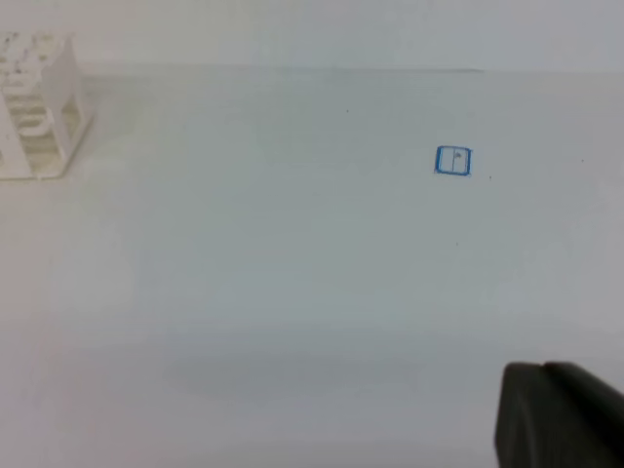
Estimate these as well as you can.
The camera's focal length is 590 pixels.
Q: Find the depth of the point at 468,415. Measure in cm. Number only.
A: 29.5
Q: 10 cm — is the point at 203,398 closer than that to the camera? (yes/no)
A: no
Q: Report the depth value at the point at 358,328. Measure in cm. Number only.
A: 33.2
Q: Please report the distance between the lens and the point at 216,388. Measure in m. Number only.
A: 0.299
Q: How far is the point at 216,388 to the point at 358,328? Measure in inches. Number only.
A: 3.4
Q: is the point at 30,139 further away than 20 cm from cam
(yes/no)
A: yes
